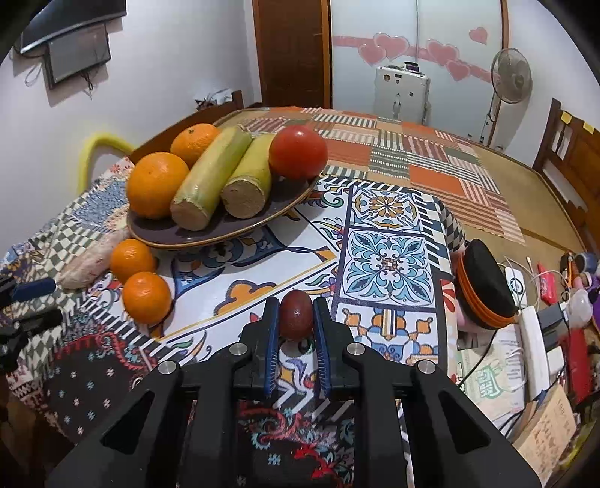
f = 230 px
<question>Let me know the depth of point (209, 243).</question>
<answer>14.2 centimetres</answer>
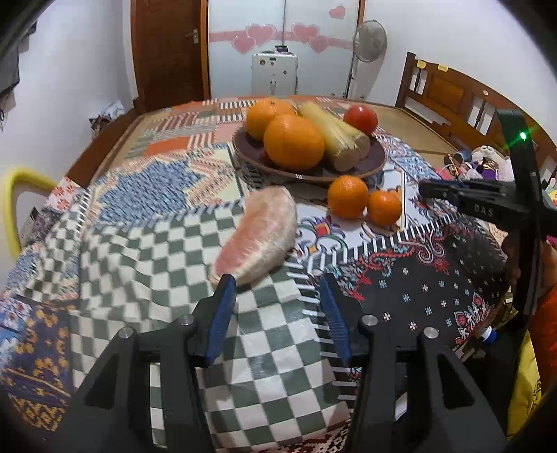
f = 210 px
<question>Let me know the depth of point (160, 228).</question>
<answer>17.5 centimetres</answer>
